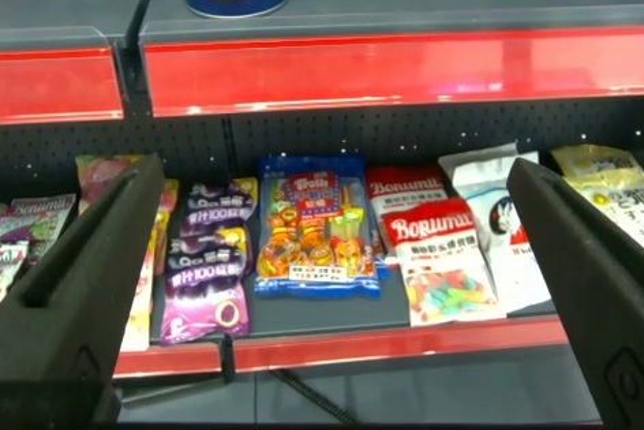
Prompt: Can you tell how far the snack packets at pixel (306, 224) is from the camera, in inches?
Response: 24.4 inches

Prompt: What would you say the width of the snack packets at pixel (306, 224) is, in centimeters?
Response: 15.1 centimeters

